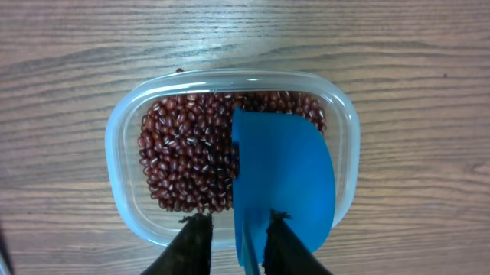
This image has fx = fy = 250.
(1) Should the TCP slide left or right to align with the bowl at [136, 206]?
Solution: Left.
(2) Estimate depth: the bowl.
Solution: About 168mm.
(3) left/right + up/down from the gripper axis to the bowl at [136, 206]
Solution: 72mm to the left; 42mm down.
